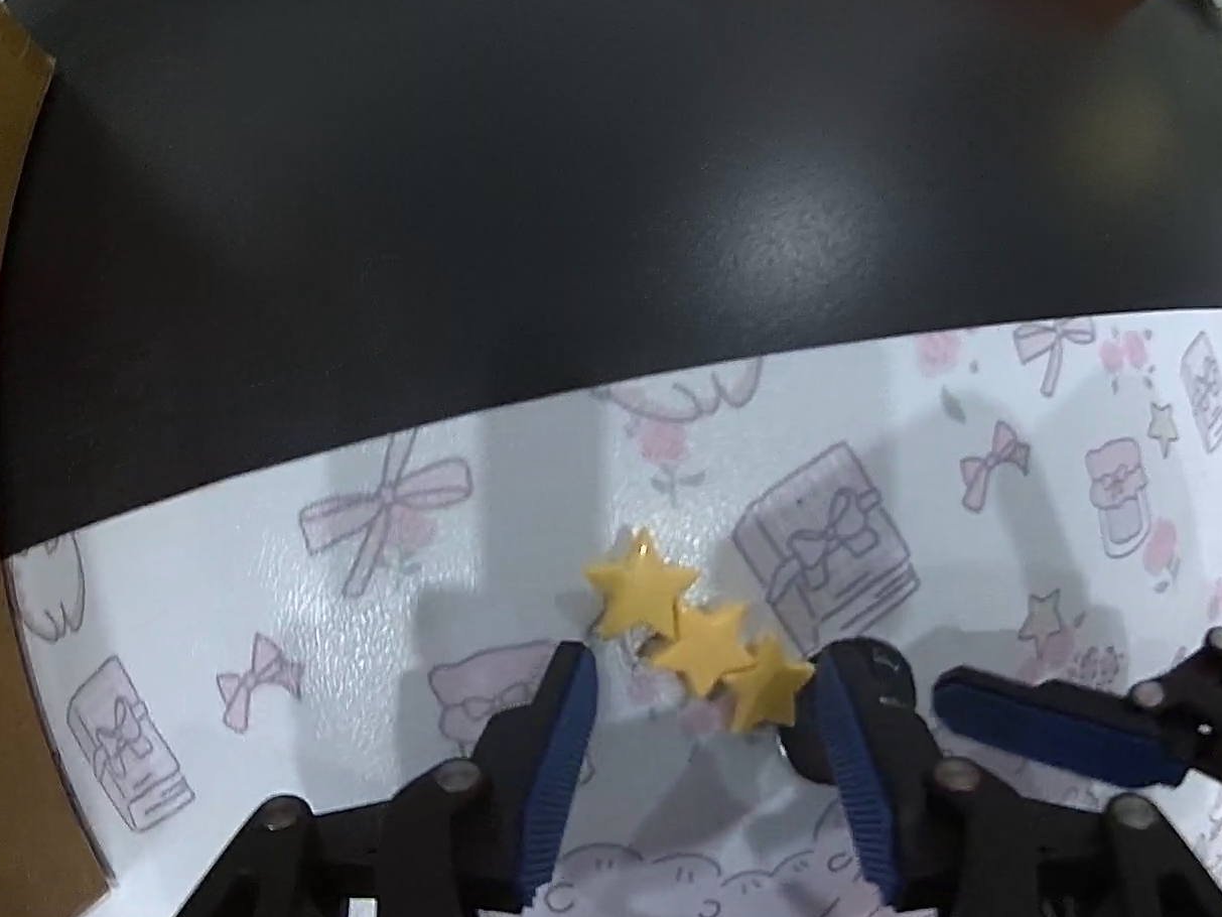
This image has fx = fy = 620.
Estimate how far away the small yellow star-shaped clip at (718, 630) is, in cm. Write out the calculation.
Physical size ≈ 1.9 cm
Edges: (685, 680), (737, 604)
Apparent size = sqrt((737 - 685)^2 + (680 - 604)^2) = 92 px
Depth = focal length * physical size / apparent size = 620 * 1.9 / 92 = 12.8 cm
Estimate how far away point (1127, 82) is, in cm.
19.4
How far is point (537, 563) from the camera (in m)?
0.127
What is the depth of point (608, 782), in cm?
12.8
